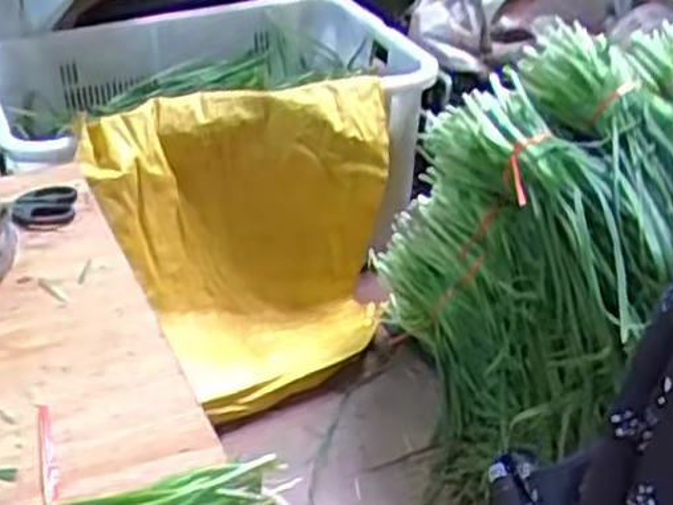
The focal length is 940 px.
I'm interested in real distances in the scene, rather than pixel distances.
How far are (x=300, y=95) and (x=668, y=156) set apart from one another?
1.996ft

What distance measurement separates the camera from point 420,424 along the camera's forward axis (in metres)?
1.387

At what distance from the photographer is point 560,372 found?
1057 millimetres

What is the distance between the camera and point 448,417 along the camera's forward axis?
1.357m

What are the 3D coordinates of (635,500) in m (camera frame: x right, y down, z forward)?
(0.088, 0.073, 0.280)

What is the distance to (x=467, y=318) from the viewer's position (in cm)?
129.7

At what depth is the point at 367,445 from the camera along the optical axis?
1342 mm

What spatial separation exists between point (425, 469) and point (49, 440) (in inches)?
31.70

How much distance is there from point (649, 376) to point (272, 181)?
1.207 metres

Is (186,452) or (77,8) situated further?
(77,8)

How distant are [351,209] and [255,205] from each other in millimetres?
165

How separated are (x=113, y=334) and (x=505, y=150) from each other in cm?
69.9

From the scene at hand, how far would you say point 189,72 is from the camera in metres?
1.848

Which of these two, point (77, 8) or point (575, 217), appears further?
point (77, 8)

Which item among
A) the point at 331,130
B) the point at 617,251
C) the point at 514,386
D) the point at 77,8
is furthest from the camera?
the point at 77,8

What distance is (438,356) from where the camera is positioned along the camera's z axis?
4.526ft

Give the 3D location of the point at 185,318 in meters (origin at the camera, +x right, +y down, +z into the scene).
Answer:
(-0.231, 0.100, 1.428)

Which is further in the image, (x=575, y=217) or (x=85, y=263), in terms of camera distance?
(x=575, y=217)

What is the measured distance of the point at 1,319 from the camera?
0.676m

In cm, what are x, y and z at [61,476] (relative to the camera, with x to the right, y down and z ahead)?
(-16.2, 13.2, 54.6)

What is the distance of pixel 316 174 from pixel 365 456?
0.458m

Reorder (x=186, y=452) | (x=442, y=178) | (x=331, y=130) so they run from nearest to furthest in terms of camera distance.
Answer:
(x=186, y=452)
(x=442, y=178)
(x=331, y=130)

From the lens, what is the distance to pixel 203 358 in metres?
1.380
